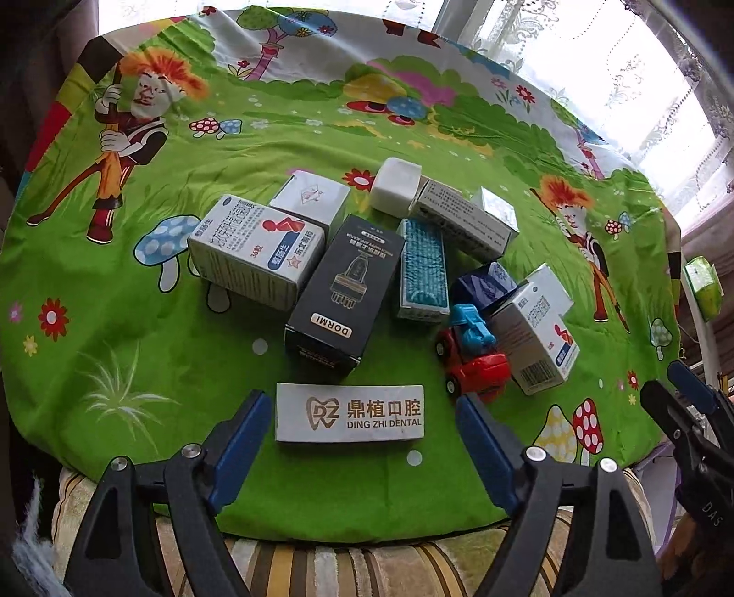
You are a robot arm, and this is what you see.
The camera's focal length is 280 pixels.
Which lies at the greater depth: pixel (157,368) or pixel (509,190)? Pixel (509,190).
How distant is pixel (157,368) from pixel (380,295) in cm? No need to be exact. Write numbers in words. Fourteen centimetres.
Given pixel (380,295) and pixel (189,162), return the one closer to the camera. Pixel (380,295).
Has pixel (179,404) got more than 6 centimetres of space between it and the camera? Yes.
